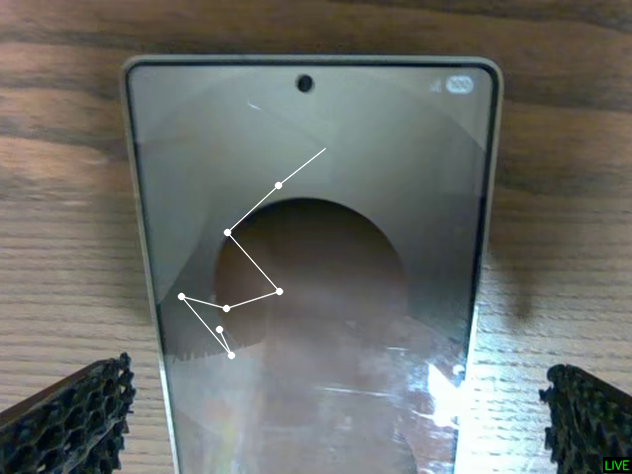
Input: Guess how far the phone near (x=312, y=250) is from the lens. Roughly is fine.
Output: The z-distance from the camera to the phone near (x=312, y=250) is 4 inches.
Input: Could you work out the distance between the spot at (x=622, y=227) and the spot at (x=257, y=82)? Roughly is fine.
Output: As the crow flies, the spot at (x=622, y=227) to the spot at (x=257, y=82) is 4 inches.
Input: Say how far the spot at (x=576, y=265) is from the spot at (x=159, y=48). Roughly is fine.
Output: Measured point to point, the spot at (x=576, y=265) and the spot at (x=159, y=48) are 4 inches apart.
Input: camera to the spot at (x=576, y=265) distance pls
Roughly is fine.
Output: The spot at (x=576, y=265) appears at a camera distance of 4 inches.
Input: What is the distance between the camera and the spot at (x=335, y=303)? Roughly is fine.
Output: In this image, the depth of the spot at (x=335, y=303) is roughly 4 inches.
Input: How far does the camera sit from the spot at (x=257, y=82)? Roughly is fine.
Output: The spot at (x=257, y=82) is at a depth of 3 inches.
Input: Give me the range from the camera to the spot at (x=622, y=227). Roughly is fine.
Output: From the lens, the spot at (x=622, y=227) is about 4 inches away.
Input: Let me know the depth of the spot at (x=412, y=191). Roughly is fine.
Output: The range from the camera to the spot at (x=412, y=191) is 4 inches.
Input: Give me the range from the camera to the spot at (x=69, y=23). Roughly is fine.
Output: The picture puts the spot at (x=69, y=23) at a depth of 4 inches.
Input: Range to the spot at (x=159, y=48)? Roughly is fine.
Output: The distance from the camera to the spot at (x=159, y=48) comes out to 4 inches.
